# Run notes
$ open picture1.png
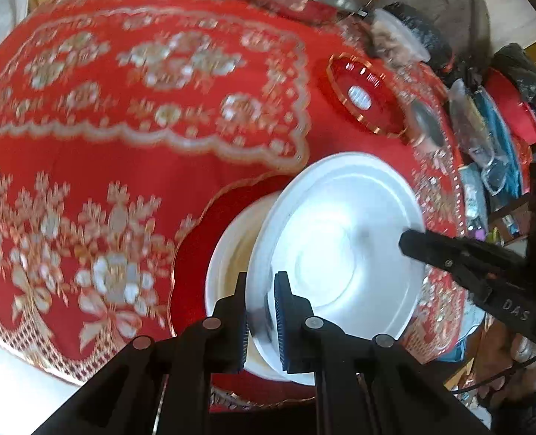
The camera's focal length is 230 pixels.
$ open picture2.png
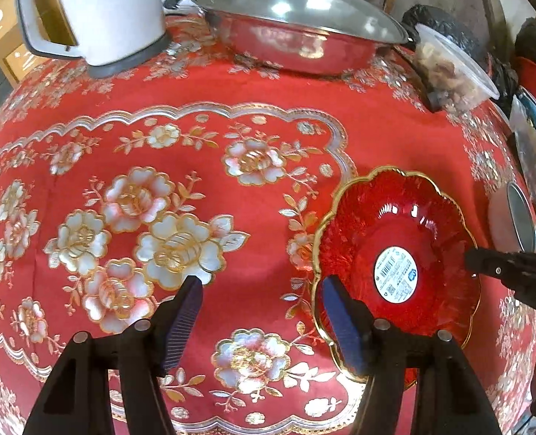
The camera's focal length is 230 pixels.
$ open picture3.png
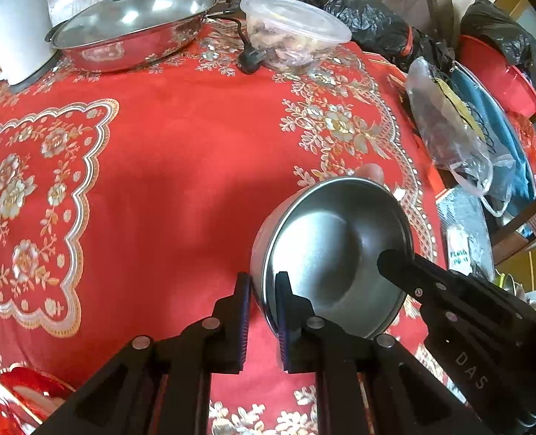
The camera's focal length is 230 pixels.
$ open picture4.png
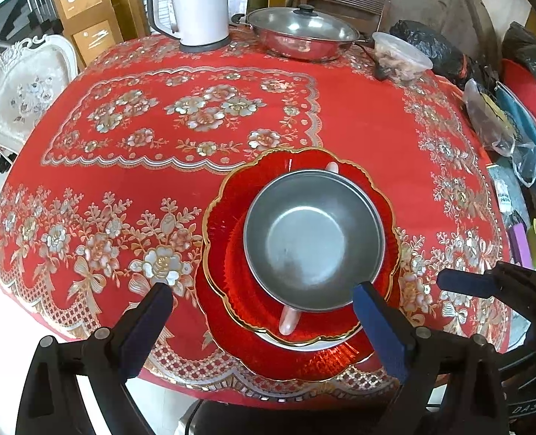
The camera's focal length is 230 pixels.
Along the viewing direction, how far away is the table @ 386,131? Roughly 35.8 centimetres from the viewpoint.
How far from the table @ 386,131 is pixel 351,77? It's about 17.9 centimetres.
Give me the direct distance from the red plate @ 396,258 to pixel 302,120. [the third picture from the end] Straight line: 14.7 centimetres.
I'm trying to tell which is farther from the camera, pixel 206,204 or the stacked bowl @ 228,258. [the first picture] Pixel 206,204 is farther.
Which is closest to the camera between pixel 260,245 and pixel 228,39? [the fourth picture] Looks like pixel 260,245.
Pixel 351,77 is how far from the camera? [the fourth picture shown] 42.7 centimetres, roughly.
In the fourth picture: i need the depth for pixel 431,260 It's about 26.6 centimetres away.
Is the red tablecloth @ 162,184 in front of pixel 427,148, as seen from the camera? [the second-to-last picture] yes
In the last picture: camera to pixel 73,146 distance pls 31.8 centimetres or so.
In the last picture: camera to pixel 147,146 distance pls 31.7 centimetres.
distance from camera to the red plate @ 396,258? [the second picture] The depth is 16.0 centimetres.
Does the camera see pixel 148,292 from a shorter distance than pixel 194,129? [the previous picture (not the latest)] yes
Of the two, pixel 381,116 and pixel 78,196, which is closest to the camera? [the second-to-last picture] It's pixel 78,196.
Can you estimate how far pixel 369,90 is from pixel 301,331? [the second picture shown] Somewhere around 27.4 centimetres.
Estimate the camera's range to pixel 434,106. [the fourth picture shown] It's roughly 42.5 centimetres from the lens.
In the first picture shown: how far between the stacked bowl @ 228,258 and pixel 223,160 Looks like 11.5 centimetres.
